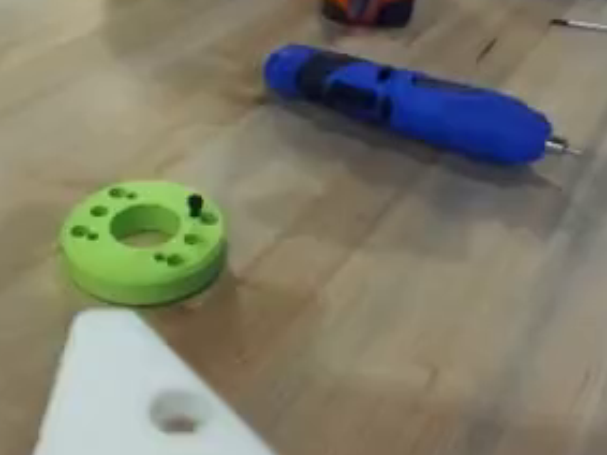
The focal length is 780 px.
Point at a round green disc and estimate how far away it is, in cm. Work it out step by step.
Position in the image: (142, 237)
Edge pixels: (58, 242), (226, 242)
Apparent size = 226 − 58 = 168 px
Physical size ≈ 8.8 cm
Depth = focal length × physical size ÷ apparent size = 780 × 8.8 ÷ 168 = 40.9 cm
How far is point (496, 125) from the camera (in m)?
0.501
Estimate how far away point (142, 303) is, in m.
0.398
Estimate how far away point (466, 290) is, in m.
0.427
